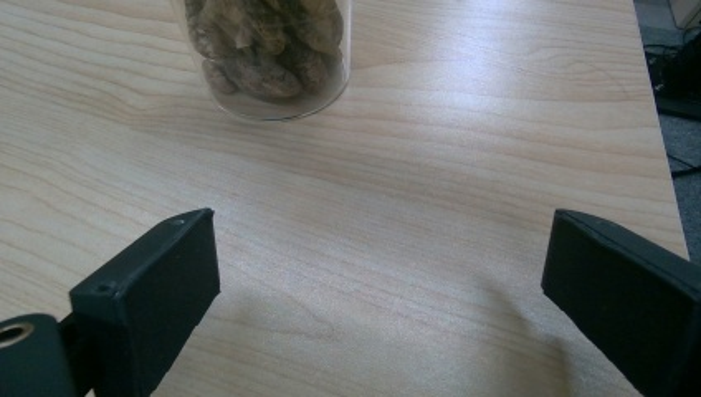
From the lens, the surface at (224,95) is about 141 mm away.
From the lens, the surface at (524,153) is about 139 mm away.
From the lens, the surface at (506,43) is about 178 mm away.
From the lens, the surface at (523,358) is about 98 mm away.
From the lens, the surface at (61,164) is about 132 mm away.
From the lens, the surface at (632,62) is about 172 mm away.
